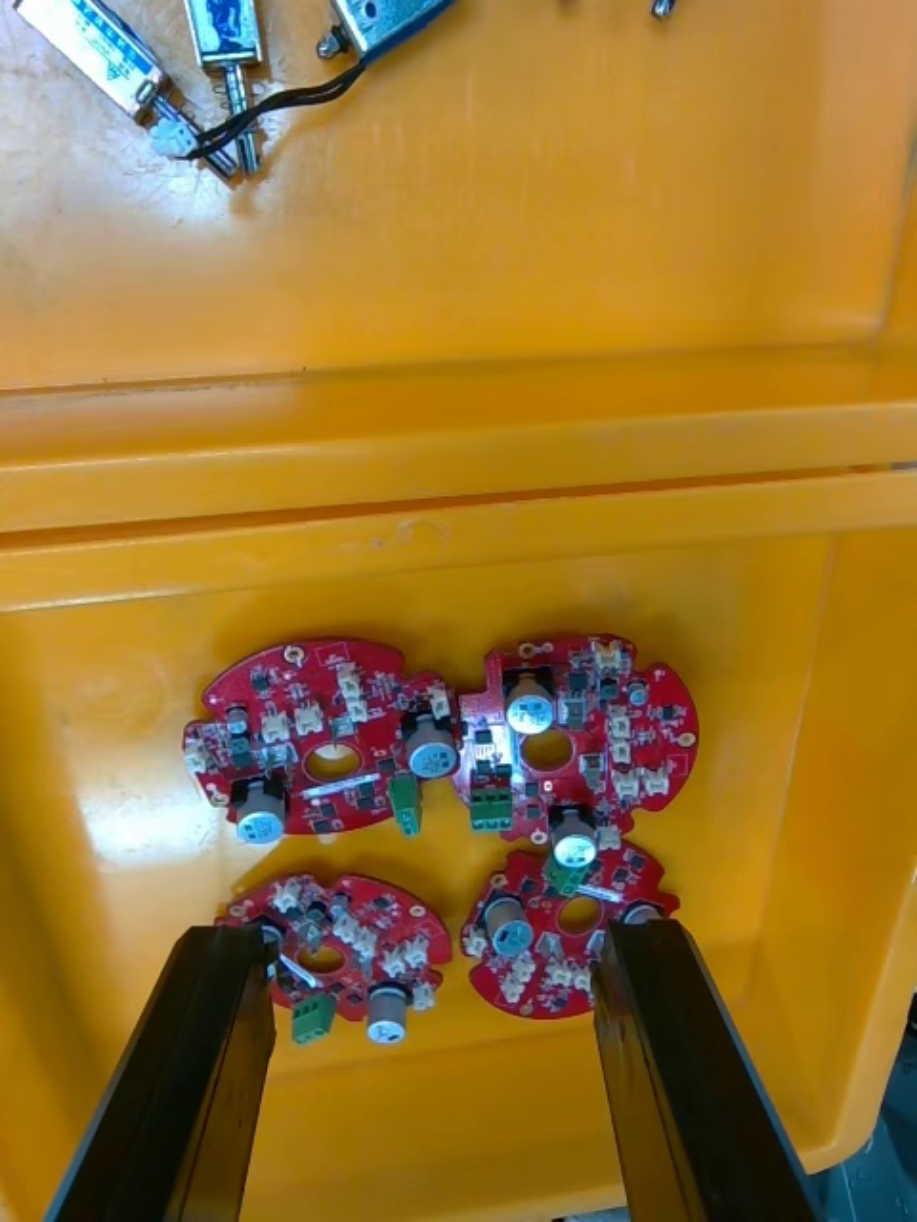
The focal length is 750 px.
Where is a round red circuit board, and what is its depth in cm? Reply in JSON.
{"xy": [287, 715], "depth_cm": 24.5}
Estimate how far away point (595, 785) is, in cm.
27.3
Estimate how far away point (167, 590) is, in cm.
16.8
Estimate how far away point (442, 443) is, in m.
0.163
